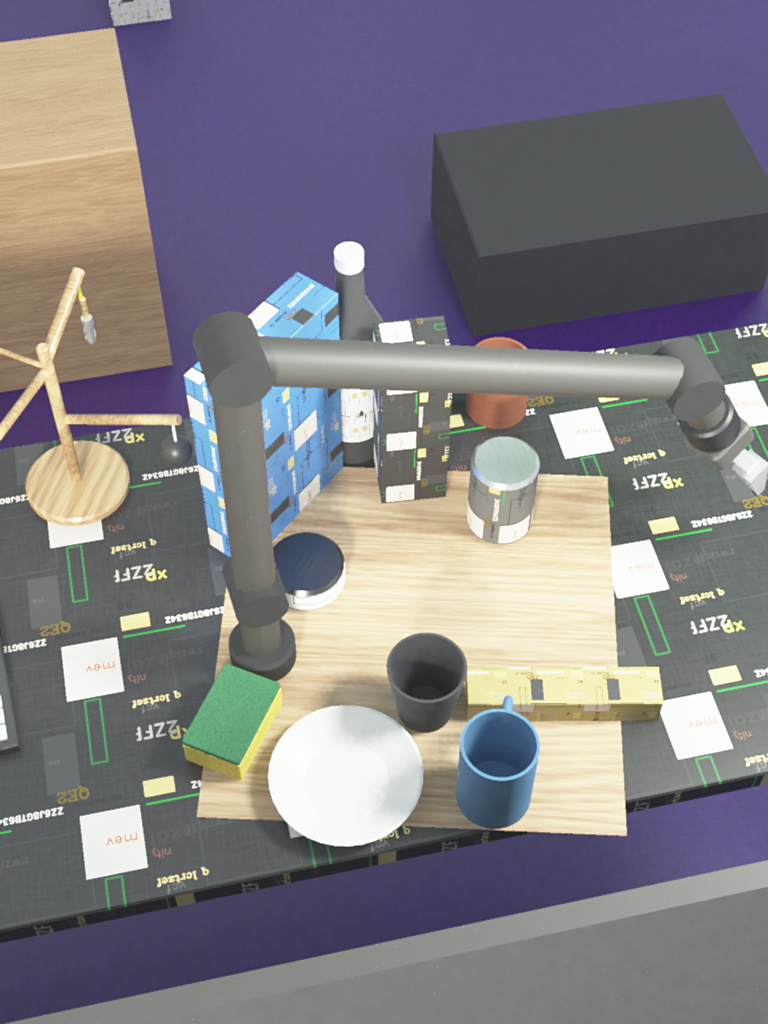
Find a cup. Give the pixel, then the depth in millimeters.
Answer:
[426,679], 1567 millimeters

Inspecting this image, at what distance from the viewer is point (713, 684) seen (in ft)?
5.189

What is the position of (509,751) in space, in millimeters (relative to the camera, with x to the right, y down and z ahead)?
(125, 239, 1498)

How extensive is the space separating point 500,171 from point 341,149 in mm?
526

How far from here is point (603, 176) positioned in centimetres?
301.5

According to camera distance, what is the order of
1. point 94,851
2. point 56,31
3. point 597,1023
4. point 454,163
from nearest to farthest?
point 597,1023 → point 94,851 → point 454,163 → point 56,31

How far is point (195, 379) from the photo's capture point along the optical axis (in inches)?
57.17

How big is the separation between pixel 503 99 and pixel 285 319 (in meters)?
2.192

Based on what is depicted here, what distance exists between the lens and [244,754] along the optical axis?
1489mm

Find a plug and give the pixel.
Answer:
(87, 322)

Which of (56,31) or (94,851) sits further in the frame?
(56,31)

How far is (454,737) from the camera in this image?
1543 mm

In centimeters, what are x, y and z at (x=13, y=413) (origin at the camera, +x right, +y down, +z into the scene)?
(-37.4, -9.9, 151.7)

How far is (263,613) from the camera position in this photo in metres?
1.479

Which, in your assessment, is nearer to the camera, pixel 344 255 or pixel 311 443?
pixel 344 255

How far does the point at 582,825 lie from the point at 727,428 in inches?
16.38

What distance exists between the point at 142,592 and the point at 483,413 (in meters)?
0.451

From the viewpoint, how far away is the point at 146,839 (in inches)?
58.11

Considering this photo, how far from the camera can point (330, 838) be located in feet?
4.775
